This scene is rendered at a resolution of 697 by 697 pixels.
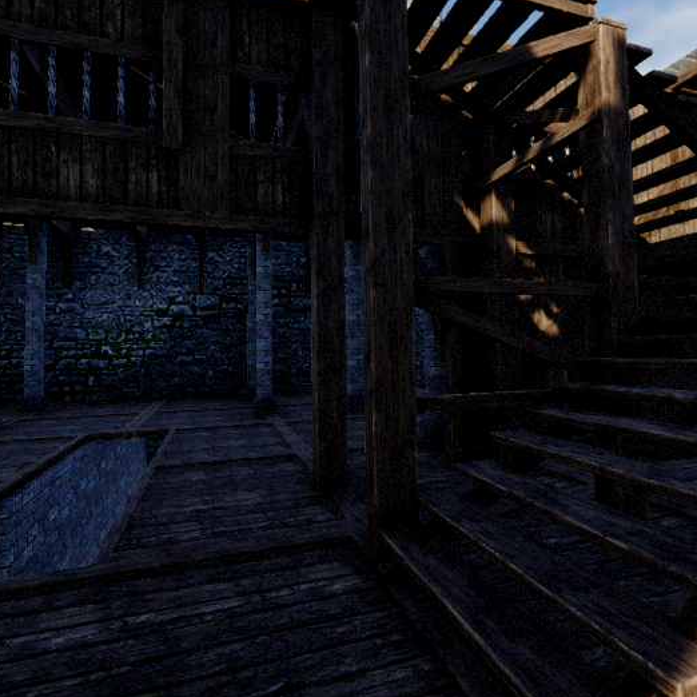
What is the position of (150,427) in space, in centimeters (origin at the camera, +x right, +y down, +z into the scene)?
(-427, 168, 936)

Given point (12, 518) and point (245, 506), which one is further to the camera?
point (12, 518)

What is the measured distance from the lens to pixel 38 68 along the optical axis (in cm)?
572

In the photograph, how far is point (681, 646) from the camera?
5.26 feet

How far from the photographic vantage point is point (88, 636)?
256 cm

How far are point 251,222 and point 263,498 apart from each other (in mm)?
3111

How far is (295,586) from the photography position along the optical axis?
9.91 feet

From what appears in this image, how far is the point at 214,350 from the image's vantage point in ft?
52.1

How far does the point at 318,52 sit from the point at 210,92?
134 centimetres

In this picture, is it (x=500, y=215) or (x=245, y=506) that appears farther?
(x=500, y=215)

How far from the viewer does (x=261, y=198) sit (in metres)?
4.96

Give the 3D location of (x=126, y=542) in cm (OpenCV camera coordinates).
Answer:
(-190, 165, 377)

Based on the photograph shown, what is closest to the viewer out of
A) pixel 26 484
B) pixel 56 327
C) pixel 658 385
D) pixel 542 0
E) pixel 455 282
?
pixel 455 282

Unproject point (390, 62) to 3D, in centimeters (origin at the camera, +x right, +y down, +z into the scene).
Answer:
(32, -220, 316)

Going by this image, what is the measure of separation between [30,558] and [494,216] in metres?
7.55

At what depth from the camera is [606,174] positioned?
3.81 metres

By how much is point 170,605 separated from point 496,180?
17.7 ft

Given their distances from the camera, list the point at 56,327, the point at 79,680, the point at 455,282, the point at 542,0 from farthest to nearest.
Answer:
the point at 56,327, the point at 542,0, the point at 455,282, the point at 79,680

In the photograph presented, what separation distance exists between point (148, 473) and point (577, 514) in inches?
205

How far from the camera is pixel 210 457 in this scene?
6542mm

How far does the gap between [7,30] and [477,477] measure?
611 centimetres

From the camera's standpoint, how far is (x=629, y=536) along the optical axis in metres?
2.07
